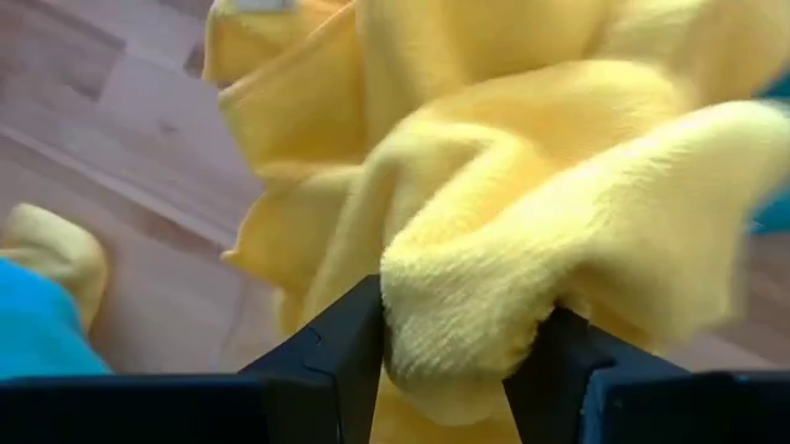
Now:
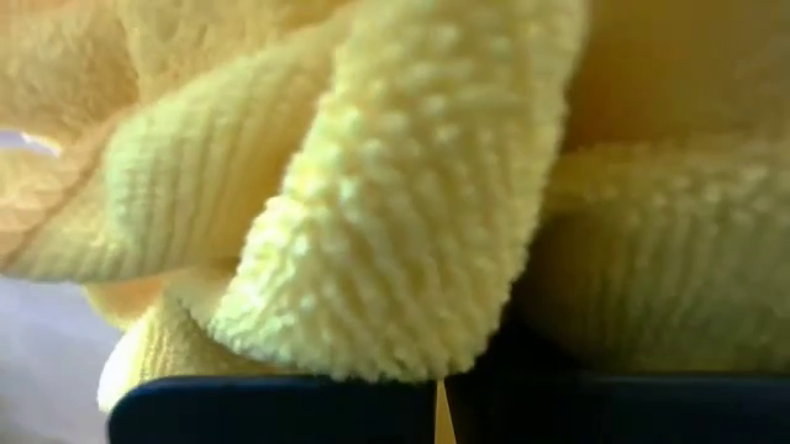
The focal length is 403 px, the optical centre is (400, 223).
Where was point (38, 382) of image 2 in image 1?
[170, 332]
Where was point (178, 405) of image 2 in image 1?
on the gripper
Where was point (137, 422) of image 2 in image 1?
on the gripper
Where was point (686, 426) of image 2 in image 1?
on the gripper
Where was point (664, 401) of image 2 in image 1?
on the gripper
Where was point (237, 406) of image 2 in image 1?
on the gripper
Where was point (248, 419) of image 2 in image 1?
on the gripper
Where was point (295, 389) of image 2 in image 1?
on the gripper
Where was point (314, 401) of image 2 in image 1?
on the gripper
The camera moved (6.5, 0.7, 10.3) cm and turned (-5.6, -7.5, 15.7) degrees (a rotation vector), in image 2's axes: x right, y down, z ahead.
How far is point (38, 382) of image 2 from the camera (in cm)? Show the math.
Same point in image 1: (170, 332)
Lens distortion: small
Corrected for the turn = (170, 332) rotated by (5.6, 7.5, -15.7) degrees = (269, 332)
Parallax in x = 269 - 38 = 231 px
Pixels from centre = 269 - 400 = -131 px
Depth = (focal length * move right - pixels from centre * move ahead) / parallax = (403 * 6.5 - (-131) * 10.3) / 231 = (2619.5 - (-1349.3)) / 231 = 3968.8 / 231 = 17.2 cm
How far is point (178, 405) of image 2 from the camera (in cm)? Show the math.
Same point in image 1: it moves with the camera, so can't triangulate
Depth by eye ≈ 3.5 cm
